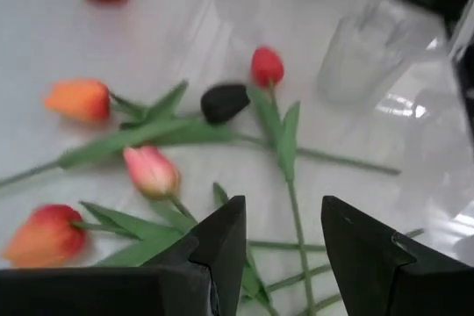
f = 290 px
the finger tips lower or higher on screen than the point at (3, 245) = higher
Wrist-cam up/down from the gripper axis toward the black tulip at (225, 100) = up
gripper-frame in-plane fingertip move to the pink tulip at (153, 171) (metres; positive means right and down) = -0.085, 0.021
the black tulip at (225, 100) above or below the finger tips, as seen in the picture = above
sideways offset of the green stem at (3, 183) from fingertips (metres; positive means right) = -0.190
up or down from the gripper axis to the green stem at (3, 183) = down
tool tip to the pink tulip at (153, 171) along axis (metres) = 0.090
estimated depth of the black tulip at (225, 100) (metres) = 0.247
